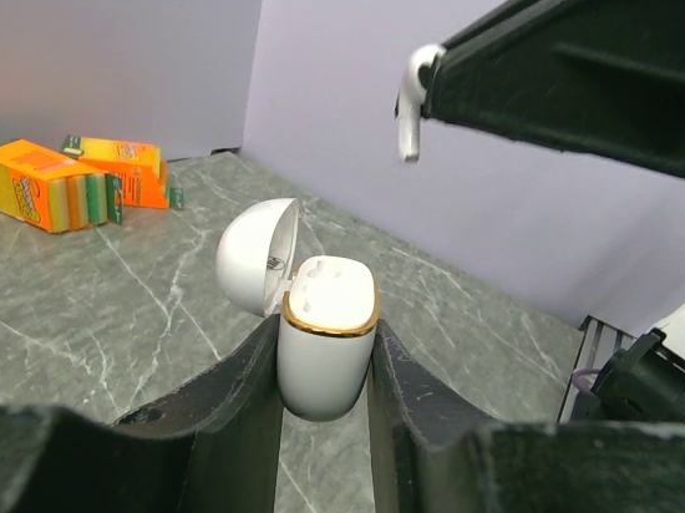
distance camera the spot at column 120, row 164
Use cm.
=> 66.0
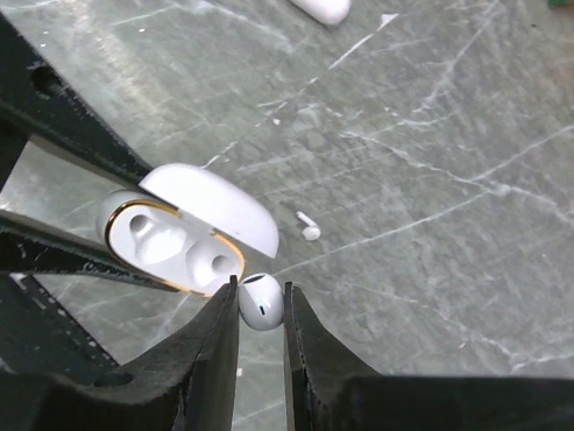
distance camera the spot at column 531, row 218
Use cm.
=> 55.1
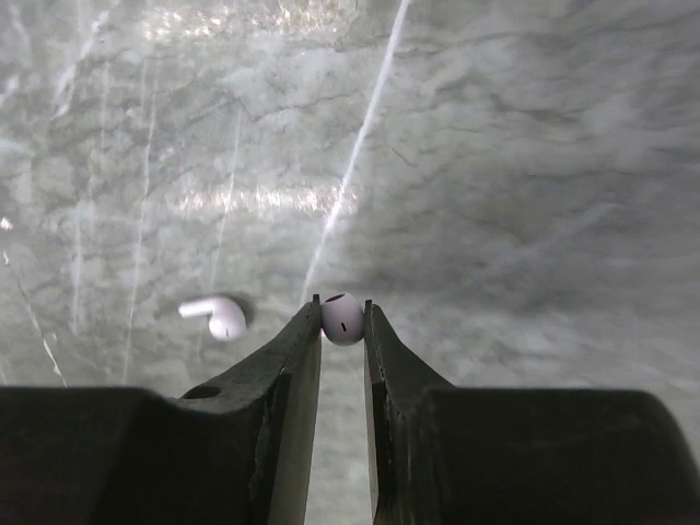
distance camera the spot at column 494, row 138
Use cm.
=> 13.7
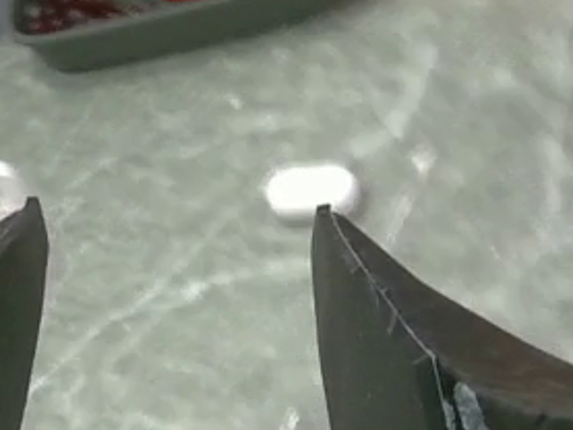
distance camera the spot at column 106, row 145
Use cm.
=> 68.1
